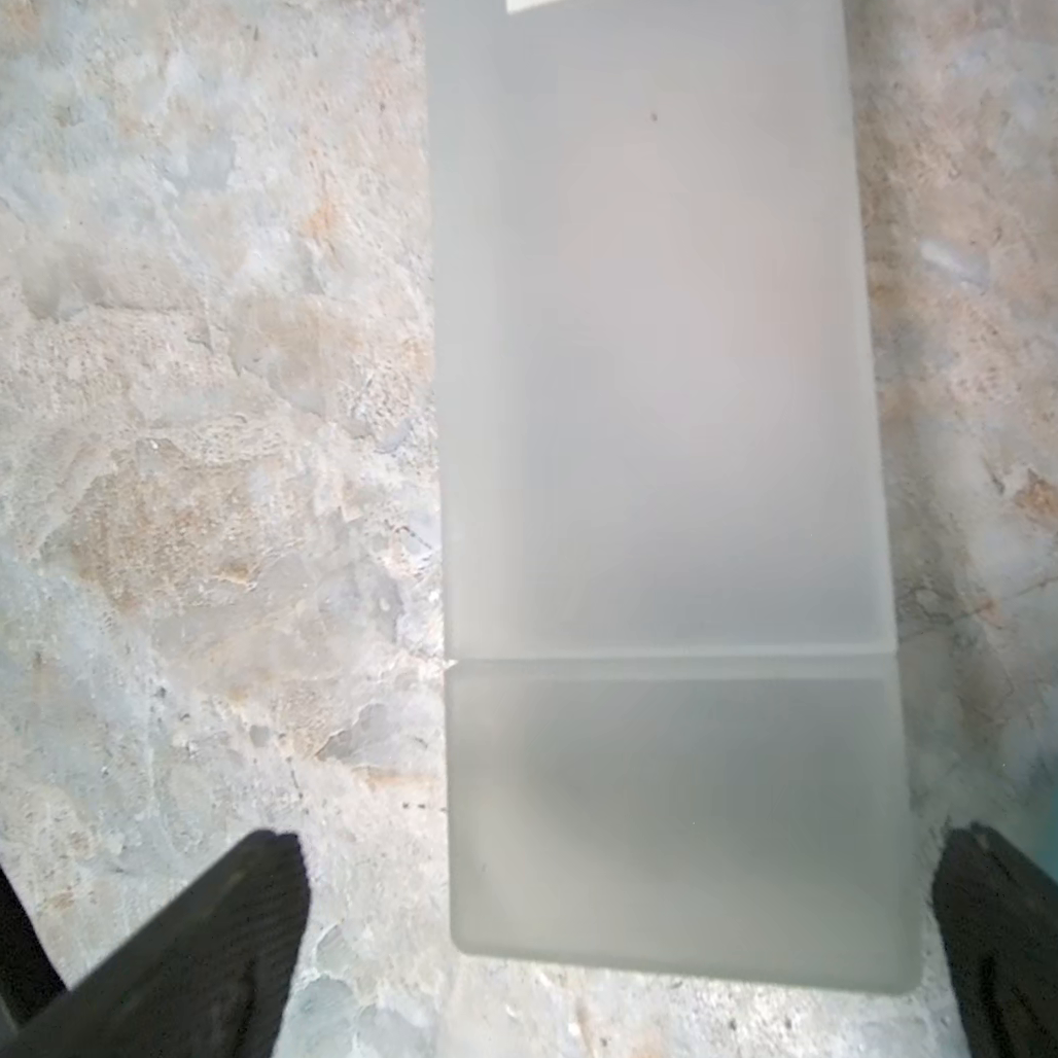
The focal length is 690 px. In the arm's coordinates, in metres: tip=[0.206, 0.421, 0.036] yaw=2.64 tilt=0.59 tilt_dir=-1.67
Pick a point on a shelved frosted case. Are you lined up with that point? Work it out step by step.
Shelved frosted case: at (676, 744)
Spot straight below the gripper: (642, 805)
Offset right in the image ~ 0.006 m
Offset up in the image ~ 0.010 m
Image right, in the arm's axes = (cos(yaw), sin(yaw)) = (cos(2.64), sin(2.64)) = (-0.877, 0.481)
Image up, in the arm's axes = (-sin(yaw), cos(yaw)) = (-0.481, -0.877)
Move = offset right * image right + offset up * image up = 0.006 * (-0.877, 0.481) + 0.010 * (-0.481, -0.877) = (-0.010, -0.006) m
Goal = tip + move = (0.206, 0.421) + (-0.010, -0.006) = (0.196, 0.415) m
Length of the move = sqrt((-0.010)**2 + (-0.006)**2) = 0.012 m
Lined up (within 0.02 m)? 0.012 < 0.02, so yes
